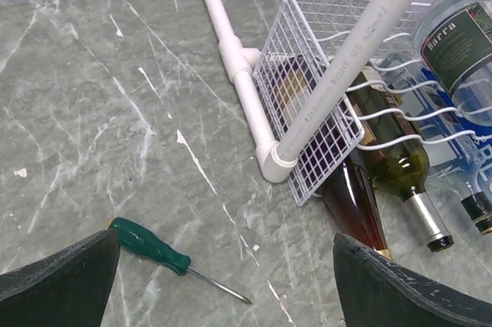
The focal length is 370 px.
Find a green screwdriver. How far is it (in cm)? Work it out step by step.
Pixel: (140, 241)
Edges: (109, 224), (251, 303)
Size in pixels = sqrt((251 - 109)^2 + (303 - 224)^2) = 162 px
Physical size ≈ 16.2 cm
Depth = focal length * physical size / size in pixels = 370 * 16.2 / 162 = 37.0 cm
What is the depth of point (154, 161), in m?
0.43
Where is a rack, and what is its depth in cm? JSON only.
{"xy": [353, 31], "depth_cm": 28.8}
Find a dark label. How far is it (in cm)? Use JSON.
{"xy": [467, 42], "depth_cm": 41.8}
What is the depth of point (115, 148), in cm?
42.7
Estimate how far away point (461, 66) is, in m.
0.42
